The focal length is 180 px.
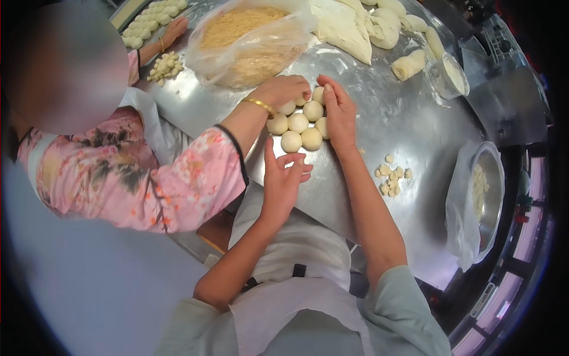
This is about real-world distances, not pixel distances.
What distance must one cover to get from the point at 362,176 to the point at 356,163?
2.7 cm

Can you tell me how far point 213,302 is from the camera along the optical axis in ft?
0.891

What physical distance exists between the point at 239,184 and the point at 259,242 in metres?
0.121

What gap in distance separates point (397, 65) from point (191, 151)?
541mm

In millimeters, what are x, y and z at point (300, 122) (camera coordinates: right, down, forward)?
(38, -103, 361)

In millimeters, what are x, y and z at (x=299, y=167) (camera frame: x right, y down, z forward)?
(32, -10, 319)

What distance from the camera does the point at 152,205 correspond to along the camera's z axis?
0.504 feet

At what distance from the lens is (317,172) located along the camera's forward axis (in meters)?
0.397

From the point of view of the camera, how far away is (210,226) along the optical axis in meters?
0.543

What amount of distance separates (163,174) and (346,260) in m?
0.531

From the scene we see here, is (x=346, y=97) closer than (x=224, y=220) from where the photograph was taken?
Yes

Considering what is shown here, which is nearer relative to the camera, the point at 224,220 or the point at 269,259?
the point at 269,259

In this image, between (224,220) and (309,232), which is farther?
(224,220)

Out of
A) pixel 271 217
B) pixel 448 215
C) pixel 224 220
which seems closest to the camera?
pixel 271 217

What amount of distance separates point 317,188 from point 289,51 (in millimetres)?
324

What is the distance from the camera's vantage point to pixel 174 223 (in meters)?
0.167

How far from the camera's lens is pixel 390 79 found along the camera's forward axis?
1.300 ft

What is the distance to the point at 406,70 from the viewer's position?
0.356 meters

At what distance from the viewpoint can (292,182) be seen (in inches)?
12.00

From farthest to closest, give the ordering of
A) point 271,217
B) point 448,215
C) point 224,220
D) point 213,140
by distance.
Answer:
point 224,220 > point 448,215 > point 271,217 > point 213,140

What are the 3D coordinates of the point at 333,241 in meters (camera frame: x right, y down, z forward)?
(0.155, 0.204, 0.503)

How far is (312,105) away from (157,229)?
34.9 centimetres

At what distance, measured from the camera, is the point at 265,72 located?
14.68 inches
